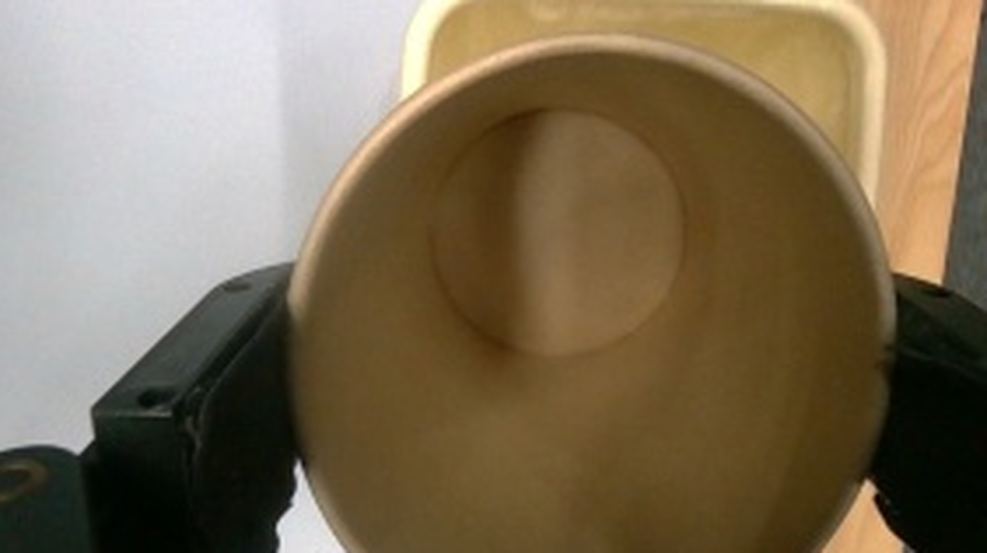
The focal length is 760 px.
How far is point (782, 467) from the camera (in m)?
0.097
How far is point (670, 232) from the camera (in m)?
0.160
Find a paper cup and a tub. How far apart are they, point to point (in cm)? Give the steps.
Paper cup: pixel (593, 351), depth ≈ 16.9 cm
Tub: pixel (628, 15), depth ≈ 25.2 cm
Gap in the image plane ≈ 10.6 cm
Depth gap = 25.2 - 16.9 = 8.3 cm
Straight-line distance = sqrt(gap in the image plane^2 + depth gap^2) = sqrt(10.6^2 + 8.3^2) = 13.5 cm
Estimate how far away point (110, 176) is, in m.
0.368
